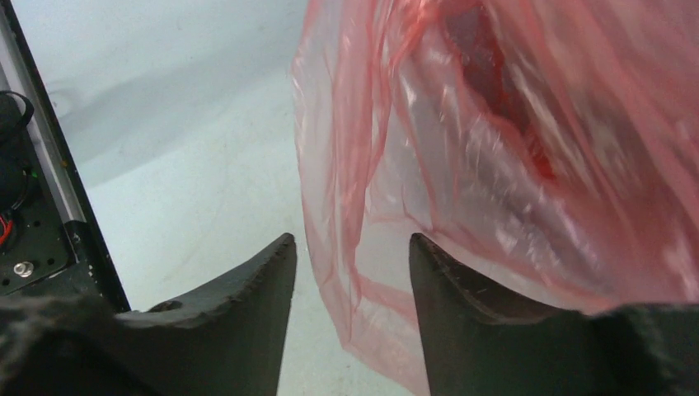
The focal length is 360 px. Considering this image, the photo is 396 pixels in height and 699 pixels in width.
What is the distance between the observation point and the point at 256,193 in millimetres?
364

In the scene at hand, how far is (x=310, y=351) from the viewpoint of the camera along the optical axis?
33.5 cm

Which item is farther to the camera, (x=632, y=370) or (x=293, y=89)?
(x=293, y=89)

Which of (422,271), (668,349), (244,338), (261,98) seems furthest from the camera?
(261,98)

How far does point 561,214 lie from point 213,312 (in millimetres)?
214

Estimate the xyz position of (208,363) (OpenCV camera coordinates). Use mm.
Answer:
(-25, 29, 61)

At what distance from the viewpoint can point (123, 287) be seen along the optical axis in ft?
1.10

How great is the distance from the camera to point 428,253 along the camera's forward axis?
11.6 centimetres

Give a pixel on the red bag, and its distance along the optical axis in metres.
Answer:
(511, 124), 0.243 metres

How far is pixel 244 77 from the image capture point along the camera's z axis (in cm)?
39.1

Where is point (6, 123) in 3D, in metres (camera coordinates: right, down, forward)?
(-0.345, -0.075, 0.351)

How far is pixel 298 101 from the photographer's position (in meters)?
0.39

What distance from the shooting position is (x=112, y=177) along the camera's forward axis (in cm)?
35.8

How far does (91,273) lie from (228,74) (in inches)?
9.54

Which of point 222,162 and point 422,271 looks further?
point 222,162

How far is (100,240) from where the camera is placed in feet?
1.13

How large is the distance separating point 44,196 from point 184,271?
15.6 centimetres

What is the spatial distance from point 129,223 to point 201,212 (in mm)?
70
